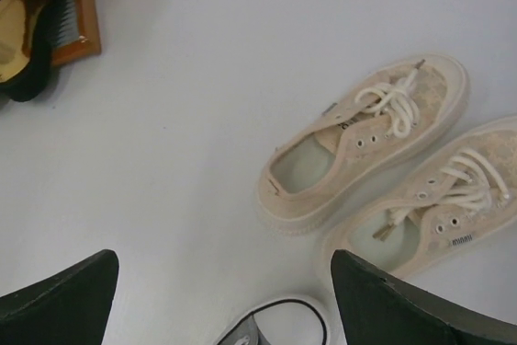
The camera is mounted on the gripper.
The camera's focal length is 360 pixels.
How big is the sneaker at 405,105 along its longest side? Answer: 241 millimetres
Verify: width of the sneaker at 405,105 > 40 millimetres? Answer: yes
